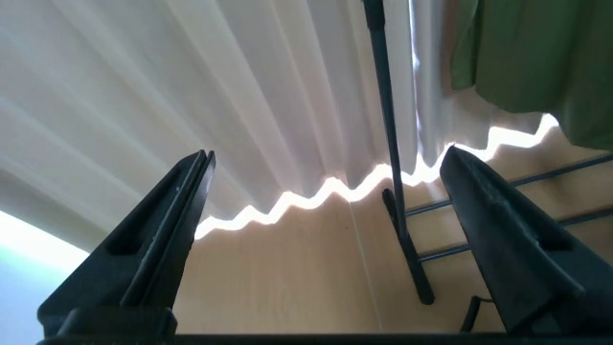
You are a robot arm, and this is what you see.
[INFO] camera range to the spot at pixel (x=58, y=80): 745 mm
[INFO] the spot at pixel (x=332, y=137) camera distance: 1003 mm
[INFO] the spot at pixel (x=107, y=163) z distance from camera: 968 mm
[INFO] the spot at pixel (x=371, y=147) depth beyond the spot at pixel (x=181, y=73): 320 mm
